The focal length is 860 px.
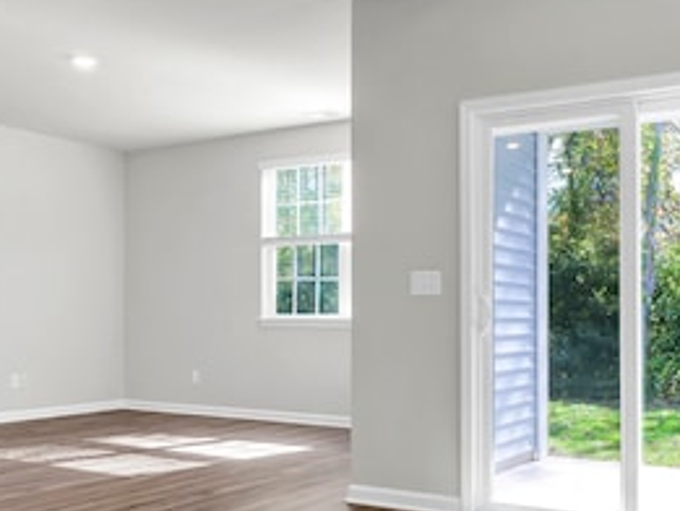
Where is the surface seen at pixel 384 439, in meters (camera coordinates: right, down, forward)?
(0.23, 0.95, 4.36)

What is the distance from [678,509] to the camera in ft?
12.0

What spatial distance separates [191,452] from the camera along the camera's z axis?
630cm

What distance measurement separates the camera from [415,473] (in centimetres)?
424

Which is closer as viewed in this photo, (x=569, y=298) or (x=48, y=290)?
(x=569, y=298)

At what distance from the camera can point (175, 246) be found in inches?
351

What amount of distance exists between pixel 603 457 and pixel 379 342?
4.14ft

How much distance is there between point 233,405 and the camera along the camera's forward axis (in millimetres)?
8367

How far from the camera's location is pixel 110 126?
819 centimetres

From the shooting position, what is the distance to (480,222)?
163 inches

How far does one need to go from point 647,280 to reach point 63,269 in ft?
21.1

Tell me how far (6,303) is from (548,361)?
583 cm

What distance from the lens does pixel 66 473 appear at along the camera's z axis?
5465mm

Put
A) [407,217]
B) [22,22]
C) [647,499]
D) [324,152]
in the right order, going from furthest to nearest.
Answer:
[324,152] → [22,22] → [407,217] → [647,499]

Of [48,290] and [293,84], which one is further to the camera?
[48,290]

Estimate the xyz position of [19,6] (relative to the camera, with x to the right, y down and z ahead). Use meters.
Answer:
(-1.78, -1.38, 5.11)

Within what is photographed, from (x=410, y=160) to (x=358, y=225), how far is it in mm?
438

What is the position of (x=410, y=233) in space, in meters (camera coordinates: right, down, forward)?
(0.36, -0.10, 4.35)

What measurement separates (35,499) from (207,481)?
0.98 metres

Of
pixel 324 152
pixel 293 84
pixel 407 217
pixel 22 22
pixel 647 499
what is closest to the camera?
pixel 647 499

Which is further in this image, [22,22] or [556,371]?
[22,22]

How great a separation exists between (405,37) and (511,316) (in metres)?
1.52

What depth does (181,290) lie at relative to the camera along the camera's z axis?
347 inches
